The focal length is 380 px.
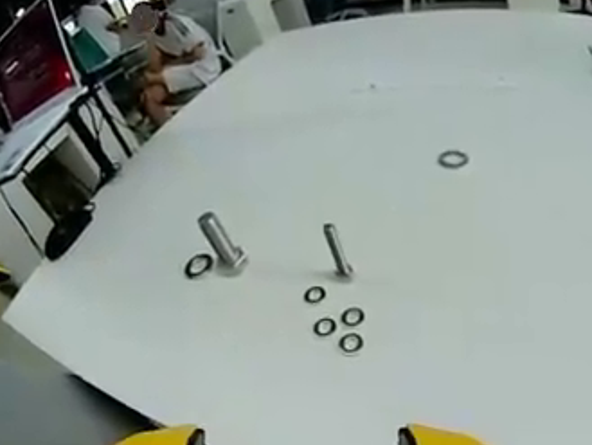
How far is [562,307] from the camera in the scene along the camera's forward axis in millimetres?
243

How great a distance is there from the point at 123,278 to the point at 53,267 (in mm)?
212

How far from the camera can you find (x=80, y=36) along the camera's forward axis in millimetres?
1634

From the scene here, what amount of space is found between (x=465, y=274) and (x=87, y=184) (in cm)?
253.9

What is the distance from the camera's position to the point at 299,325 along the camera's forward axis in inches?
12.38

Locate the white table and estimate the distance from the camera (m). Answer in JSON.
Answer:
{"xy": [544, 103], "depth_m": 0.460}

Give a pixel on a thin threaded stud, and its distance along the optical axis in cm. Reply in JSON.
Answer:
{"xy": [339, 251], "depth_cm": 31.9}

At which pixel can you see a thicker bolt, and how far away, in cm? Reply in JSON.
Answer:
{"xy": [220, 242], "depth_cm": 37.1}

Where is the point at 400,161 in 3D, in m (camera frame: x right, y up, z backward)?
(0.127, 0.076, -0.447)

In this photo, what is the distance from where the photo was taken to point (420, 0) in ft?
14.558

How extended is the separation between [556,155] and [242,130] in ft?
1.657

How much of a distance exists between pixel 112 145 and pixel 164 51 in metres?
0.744

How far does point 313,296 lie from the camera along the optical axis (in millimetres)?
333

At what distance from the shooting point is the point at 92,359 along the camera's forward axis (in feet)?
1.170

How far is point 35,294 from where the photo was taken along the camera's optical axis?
0.504 m

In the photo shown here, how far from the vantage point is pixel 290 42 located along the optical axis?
109.6cm

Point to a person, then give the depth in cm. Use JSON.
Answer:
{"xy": [166, 40], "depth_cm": 223.6}

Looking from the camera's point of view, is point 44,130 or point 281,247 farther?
point 44,130

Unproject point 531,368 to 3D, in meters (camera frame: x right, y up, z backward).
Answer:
(0.170, -0.099, -0.219)

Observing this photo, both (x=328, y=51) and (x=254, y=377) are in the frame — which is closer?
(x=254, y=377)

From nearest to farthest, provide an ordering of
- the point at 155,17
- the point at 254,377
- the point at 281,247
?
the point at 254,377
the point at 281,247
the point at 155,17
